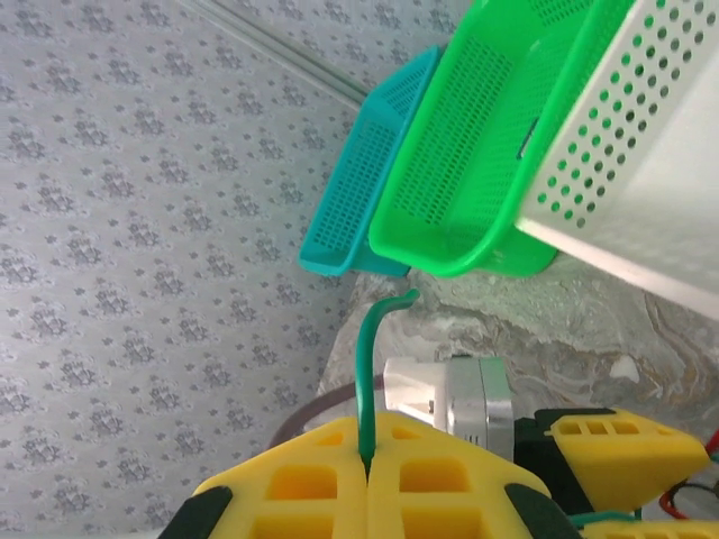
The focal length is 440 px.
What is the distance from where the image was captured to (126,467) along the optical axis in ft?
2.22

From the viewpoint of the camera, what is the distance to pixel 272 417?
2.544 ft

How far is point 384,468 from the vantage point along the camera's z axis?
68 mm

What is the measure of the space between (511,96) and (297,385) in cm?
58.4

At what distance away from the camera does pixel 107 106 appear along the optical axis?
2.267ft

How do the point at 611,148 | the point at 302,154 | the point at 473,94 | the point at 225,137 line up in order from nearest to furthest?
the point at 611,148 < the point at 473,94 < the point at 225,137 < the point at 302,154

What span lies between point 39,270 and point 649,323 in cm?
75.8

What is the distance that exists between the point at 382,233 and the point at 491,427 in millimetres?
401

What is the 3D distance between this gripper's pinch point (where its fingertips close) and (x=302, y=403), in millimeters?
745

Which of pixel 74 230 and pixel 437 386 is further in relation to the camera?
pixel 74 230

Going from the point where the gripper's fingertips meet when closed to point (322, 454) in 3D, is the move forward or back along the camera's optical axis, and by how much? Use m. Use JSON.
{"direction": "back", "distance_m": 0.020}

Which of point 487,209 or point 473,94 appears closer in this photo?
point 487,209

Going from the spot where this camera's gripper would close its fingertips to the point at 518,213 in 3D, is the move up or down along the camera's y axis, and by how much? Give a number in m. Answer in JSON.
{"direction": "up", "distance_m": 0.079}

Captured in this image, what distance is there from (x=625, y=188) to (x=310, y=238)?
53.1cm

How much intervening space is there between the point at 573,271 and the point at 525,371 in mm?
97

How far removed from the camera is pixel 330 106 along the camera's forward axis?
85.3 centimetres

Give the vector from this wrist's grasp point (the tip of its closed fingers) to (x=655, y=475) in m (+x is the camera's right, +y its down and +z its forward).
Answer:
(0.134, 0.059, 0.106)

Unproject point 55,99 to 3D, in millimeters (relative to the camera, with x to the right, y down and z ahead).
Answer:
(-466, -260, 662)

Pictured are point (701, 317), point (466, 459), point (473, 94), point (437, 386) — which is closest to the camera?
point (466, 459)

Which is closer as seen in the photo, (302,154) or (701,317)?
(701,317)

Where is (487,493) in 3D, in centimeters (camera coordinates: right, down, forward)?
(1.7, 3.1, 6.0)

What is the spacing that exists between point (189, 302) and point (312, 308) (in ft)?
0.71

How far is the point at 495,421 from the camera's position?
158 millimetres

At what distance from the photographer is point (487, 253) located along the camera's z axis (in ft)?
1.13

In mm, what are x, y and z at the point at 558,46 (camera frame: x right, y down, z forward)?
(236, -267, 518)

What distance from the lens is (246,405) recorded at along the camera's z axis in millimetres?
757

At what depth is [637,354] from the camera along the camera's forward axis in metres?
0.30
